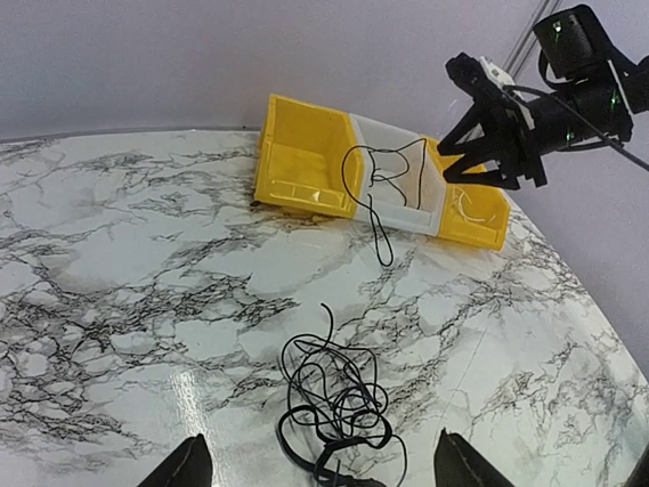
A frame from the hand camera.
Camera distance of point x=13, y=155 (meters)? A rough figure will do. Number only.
0.38
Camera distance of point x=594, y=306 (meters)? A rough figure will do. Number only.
0.58
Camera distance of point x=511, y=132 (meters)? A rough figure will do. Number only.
0.32
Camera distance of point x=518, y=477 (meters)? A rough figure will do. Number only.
0.31
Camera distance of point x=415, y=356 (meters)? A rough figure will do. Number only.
0.38
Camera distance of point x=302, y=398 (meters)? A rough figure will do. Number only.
0.31
